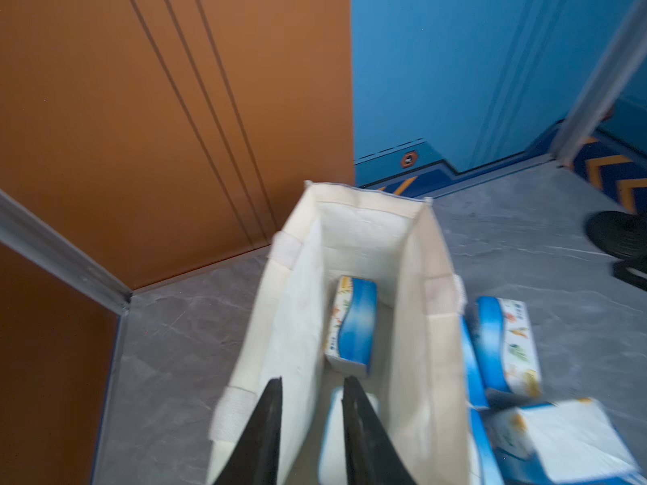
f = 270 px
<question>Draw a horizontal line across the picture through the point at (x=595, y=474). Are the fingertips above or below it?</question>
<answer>Above.</answer>
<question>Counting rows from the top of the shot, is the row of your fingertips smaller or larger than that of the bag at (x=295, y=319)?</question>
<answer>Larger.</answer>
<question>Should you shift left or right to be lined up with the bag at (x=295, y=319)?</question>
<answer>Left.</answer>
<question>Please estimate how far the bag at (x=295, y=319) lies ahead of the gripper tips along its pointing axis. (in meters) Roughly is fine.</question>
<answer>0.20 m.</answer>
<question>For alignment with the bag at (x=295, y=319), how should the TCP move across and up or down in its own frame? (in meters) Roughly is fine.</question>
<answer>Left by 0.03 m, down by 0.16 m.</answer>
